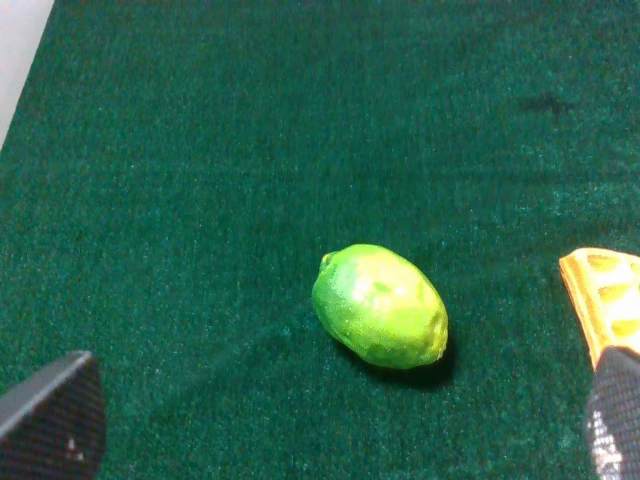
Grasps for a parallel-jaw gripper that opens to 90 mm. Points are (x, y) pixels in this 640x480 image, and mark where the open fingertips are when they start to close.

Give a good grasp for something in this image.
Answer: [[304, 301], [455, 328]]

